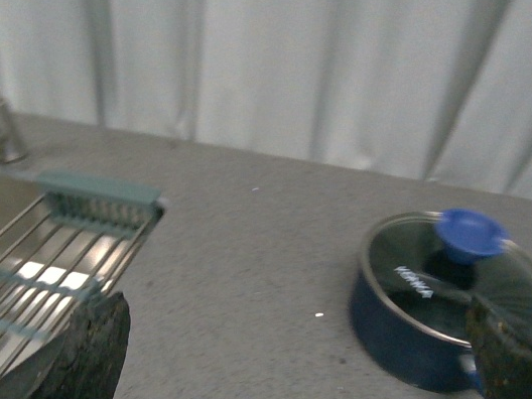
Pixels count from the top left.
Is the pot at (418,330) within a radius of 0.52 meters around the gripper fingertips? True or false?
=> true
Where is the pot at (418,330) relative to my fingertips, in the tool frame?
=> 0.121 meters to the right, then 0.161 meters down, then 0.162 meters forward
